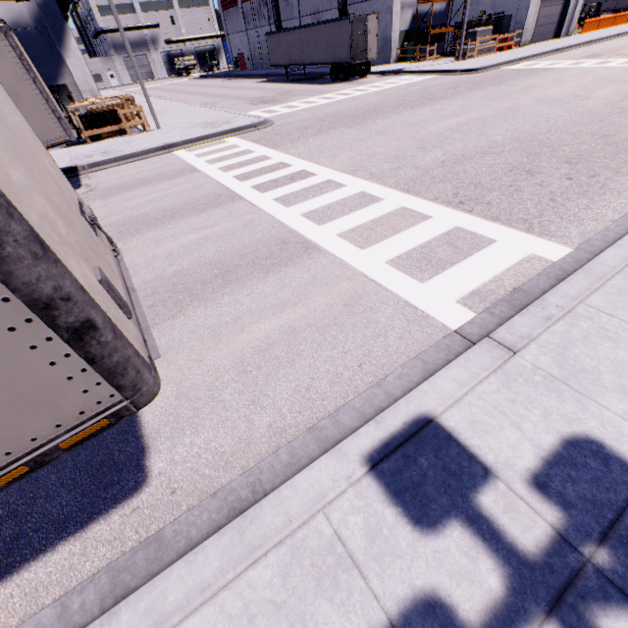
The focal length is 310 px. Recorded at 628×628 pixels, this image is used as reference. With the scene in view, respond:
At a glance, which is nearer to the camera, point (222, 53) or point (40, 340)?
point (40, 340)

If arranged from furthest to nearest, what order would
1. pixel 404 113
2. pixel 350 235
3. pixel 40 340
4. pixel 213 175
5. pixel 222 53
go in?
pixel 222 53
pixel 404 113
pixel 213 175
pixel 350 235
pixel 40 340

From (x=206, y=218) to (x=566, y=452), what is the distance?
25.6 feet

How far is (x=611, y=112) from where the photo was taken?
34.9 feet

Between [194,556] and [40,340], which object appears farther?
[194,556]

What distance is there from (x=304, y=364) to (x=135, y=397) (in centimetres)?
223

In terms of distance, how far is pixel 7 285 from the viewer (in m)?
1.26

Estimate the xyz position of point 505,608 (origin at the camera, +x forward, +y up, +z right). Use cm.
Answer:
(192, -180, 117)

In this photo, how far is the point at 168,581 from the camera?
2.18 m

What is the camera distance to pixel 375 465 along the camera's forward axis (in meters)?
2.63

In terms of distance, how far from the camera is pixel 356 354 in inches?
154

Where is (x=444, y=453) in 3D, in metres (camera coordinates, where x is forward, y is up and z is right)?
(2.64, -1.18, 1.09)

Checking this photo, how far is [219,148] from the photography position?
13195mm

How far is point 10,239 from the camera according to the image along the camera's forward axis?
1216 mm

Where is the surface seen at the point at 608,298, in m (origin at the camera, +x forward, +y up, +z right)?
(3.77, 0.18, 3.54)

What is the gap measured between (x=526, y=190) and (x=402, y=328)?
5233 mm

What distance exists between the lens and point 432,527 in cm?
227

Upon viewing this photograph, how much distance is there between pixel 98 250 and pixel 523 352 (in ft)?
13.6

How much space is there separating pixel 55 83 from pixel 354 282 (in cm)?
2509

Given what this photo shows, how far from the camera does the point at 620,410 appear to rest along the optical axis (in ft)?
9.00

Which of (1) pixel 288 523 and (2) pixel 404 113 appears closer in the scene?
(1) pixel 288 523

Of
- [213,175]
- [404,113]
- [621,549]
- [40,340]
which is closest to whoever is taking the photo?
[40,340]

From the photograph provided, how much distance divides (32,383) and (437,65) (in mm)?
33622
